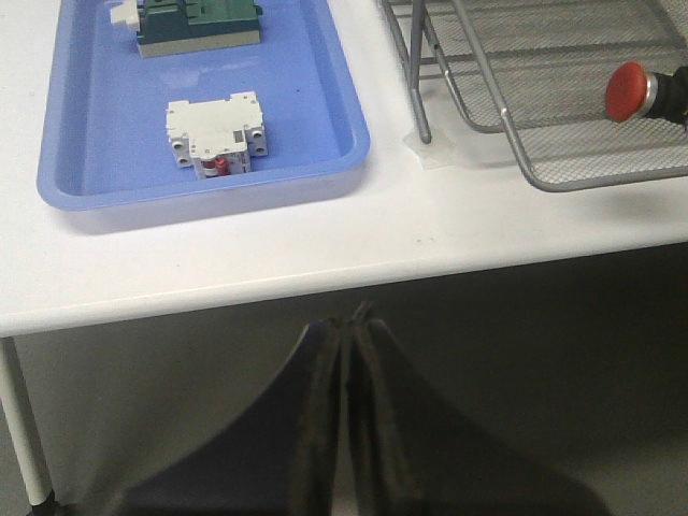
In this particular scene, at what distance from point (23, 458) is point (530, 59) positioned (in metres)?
0.824

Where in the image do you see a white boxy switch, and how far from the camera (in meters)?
[213,133], 0.419 meters

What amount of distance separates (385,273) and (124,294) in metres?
0.192

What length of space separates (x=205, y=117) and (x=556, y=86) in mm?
319

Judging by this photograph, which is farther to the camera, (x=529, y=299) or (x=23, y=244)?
(x=529, y=299)

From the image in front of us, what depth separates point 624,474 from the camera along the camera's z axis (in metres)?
0.987

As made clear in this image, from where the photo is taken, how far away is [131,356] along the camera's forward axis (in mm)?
1110

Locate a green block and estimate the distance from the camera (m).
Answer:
[199,24], 0.506 m

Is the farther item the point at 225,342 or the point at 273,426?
the point at 225,342

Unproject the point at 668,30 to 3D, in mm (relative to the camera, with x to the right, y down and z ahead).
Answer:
(324, -203, 532)

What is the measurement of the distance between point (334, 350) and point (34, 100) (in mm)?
503

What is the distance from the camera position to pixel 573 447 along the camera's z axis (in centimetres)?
101.4

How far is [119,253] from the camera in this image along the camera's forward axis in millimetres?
403

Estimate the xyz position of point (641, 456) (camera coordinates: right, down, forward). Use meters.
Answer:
(0.560, 0.420, 1.002)

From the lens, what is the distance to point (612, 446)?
101.2 centimetres

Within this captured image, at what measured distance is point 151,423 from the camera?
1069mm

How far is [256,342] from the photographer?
1.103 metres

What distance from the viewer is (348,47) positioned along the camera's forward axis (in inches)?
21.38

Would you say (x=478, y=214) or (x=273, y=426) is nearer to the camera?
(x=273, y=426)
